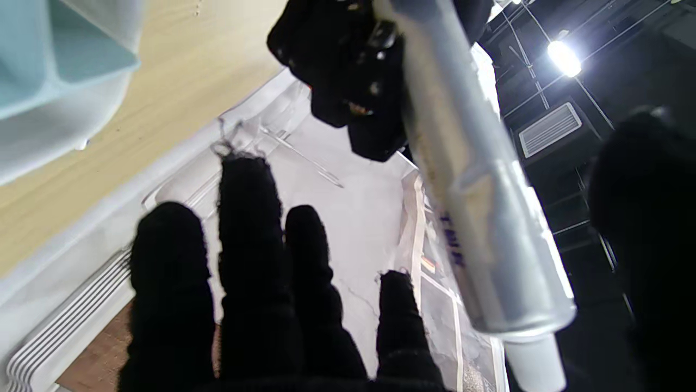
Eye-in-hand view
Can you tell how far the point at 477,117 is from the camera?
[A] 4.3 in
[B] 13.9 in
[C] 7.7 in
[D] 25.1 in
[A] 4.3 in
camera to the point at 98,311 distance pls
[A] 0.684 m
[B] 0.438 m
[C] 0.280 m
[B] 0.438 m
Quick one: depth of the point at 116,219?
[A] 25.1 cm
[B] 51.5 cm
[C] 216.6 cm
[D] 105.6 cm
[B] 51.5 cm
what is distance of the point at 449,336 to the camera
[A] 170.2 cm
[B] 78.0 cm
[B] 78.0 cm
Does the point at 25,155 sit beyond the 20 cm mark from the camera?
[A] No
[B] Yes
[A] No
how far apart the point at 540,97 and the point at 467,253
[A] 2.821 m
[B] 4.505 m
[B] 4.505 m
